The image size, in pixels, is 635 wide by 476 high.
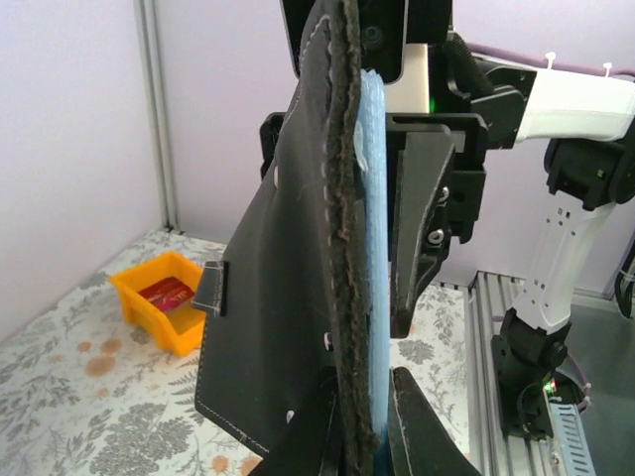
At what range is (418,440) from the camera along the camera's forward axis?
6.2 centimetres

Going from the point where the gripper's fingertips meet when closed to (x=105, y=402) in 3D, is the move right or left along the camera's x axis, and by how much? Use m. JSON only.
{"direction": "left", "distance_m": 0.296}

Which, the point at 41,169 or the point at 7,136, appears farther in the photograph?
the point at 41,169

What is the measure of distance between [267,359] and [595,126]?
0.373 metres

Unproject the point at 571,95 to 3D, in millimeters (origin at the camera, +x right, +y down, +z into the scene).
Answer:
(202, -113, 322)

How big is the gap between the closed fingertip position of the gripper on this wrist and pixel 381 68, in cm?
12.1

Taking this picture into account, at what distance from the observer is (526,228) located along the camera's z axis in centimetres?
85.1

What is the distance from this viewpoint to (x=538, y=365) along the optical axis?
582 millimetres

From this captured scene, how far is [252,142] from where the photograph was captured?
0.917 m

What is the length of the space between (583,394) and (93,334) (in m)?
0.777

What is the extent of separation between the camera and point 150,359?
67.4 centimetres

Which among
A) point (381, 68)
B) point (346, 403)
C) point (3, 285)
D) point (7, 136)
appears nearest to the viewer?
point (346, 403)

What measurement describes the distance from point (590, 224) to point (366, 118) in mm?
490

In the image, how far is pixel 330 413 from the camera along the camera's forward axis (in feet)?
0.241

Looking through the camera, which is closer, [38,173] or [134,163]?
[38,173]

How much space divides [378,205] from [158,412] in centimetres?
61.5

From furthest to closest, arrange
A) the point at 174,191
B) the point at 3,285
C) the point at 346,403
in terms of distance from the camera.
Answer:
the point at 174,191, the point at 3,285, the point at 346,403

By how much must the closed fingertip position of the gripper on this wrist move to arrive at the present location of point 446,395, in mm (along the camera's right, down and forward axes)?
(186, 205, 541)

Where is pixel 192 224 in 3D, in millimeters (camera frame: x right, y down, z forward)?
(-294, -32, 1057)

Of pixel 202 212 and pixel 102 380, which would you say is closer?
pixel 102 380

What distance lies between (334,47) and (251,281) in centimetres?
8.4

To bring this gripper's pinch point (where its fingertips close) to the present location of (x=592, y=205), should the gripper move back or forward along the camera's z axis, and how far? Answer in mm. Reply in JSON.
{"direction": "forward", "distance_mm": 346}

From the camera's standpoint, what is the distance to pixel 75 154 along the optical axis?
0.757m

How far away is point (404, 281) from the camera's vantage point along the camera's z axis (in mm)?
135

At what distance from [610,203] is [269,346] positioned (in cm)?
46.4

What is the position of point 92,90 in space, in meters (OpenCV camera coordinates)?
(-0.381, -0.251, 0.764)

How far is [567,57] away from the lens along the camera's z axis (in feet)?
2.243
